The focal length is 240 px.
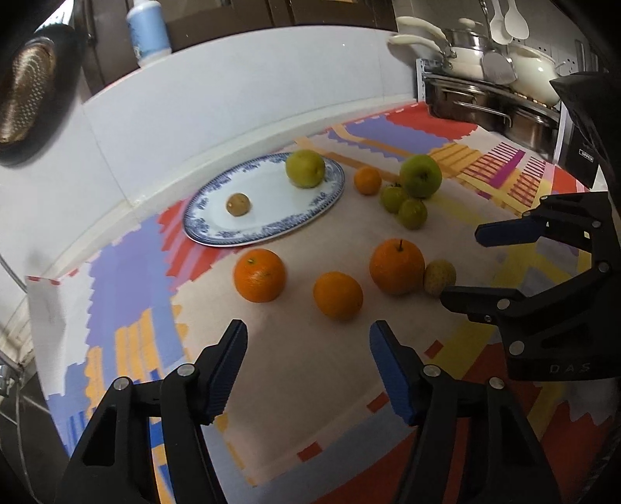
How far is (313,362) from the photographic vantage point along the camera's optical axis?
0.15 metres

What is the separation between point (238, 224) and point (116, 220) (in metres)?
0.24

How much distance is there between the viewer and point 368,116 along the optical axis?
451 mm

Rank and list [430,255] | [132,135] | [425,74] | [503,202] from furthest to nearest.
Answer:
[425,74], [132,135], [503,202], [430,255]

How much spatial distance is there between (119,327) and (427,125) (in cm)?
66.1

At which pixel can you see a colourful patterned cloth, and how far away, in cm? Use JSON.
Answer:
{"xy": [310, 387], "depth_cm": 13.5}

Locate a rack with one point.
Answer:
[479, 87]

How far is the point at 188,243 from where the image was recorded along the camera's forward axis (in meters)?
0.26

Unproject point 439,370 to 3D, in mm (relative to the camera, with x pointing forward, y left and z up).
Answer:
(70, -47, -38)

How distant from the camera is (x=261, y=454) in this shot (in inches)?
4.25

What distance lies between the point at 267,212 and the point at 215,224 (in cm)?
6.7

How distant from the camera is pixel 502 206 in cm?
21.2

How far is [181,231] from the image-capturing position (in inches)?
11.29

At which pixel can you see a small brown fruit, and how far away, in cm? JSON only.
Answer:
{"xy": [238, 204], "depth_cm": 26.5}

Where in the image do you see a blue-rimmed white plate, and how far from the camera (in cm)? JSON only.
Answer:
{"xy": [217, 232], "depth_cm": 25.2}

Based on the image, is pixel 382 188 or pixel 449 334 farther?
pixel 382 188

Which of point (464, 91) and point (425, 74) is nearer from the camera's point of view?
point (464, 91)

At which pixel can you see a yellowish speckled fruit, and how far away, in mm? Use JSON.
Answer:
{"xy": [439, 277], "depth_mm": 149}

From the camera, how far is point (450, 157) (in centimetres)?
30.9

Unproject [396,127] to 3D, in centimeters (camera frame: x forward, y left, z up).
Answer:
(42.4, -19.0, 29.1)

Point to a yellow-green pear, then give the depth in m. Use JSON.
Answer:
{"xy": [305, 168], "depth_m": 0.267}

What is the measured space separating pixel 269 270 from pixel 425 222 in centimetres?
15.9

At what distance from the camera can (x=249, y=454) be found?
0.11 meters
